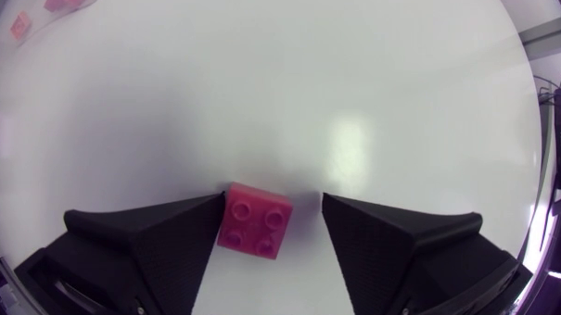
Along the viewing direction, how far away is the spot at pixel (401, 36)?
12.2 cm
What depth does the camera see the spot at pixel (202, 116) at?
11.2 cm
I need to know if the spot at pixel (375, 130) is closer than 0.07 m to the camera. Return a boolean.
False
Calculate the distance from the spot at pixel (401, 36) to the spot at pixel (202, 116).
15.3 cm
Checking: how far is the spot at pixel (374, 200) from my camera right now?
12.5 cm
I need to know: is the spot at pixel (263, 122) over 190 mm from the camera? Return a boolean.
False
